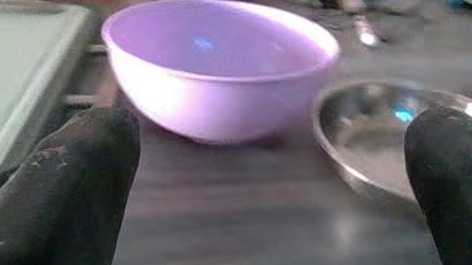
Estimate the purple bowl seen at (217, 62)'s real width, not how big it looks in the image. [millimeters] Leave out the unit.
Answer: 116
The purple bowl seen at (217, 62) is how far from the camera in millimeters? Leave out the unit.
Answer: 323
